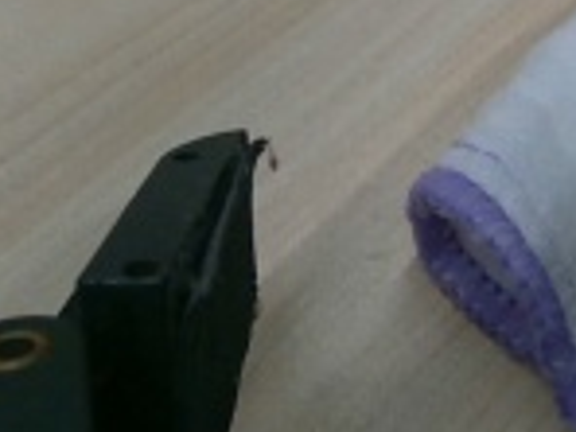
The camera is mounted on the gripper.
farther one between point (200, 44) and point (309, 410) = point (200, 44)
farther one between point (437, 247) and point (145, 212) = point (437, 247)
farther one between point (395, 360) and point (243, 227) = point (395, 360)
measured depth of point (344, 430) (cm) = 10.9
